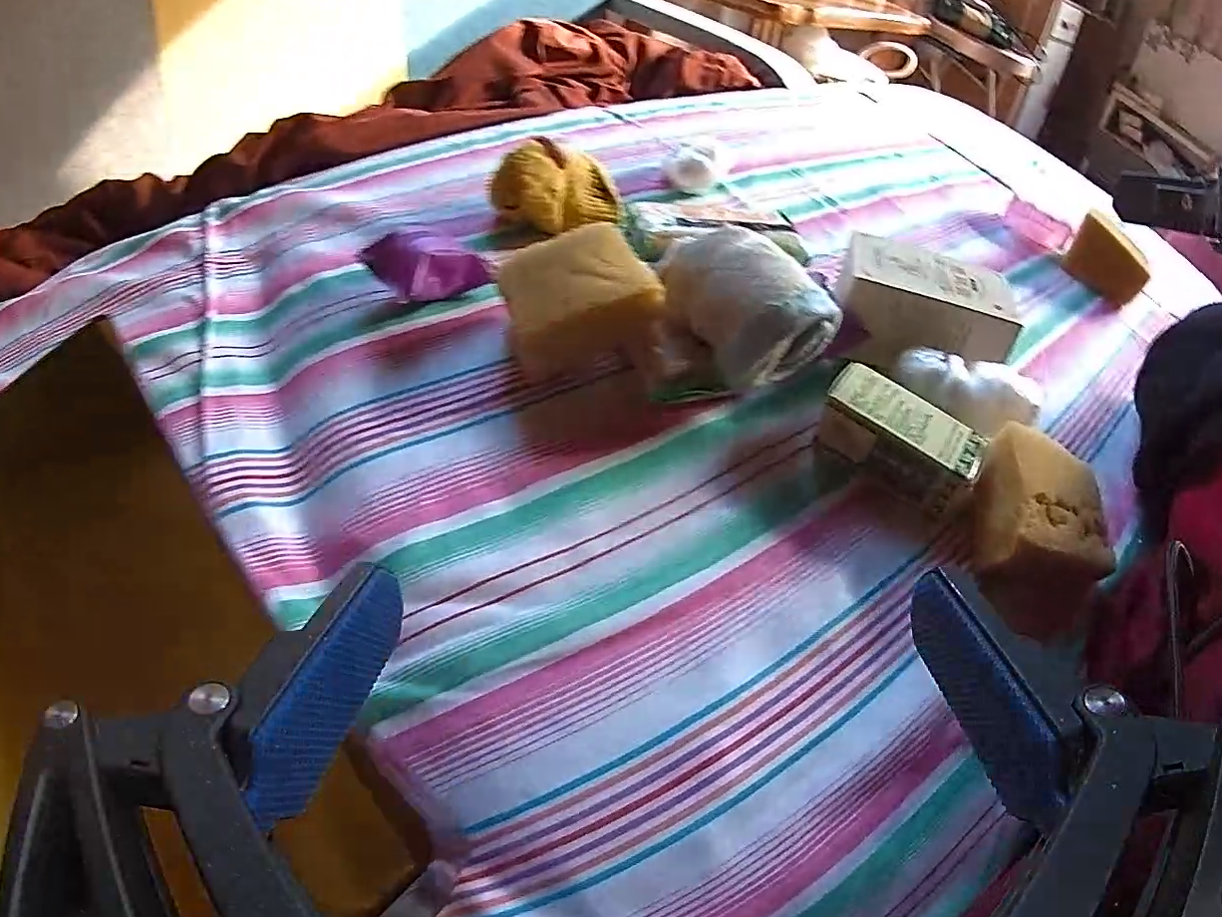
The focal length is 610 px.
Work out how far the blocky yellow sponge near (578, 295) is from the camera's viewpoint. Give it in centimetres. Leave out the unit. 24.4
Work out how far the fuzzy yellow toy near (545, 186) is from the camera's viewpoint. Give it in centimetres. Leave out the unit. 32.4
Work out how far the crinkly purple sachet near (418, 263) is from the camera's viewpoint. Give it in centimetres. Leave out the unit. 27.1
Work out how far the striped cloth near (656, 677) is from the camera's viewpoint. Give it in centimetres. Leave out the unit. 18.5
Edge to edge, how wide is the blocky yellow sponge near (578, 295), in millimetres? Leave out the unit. 62
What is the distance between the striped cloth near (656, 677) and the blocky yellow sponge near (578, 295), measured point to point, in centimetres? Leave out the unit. 14.8
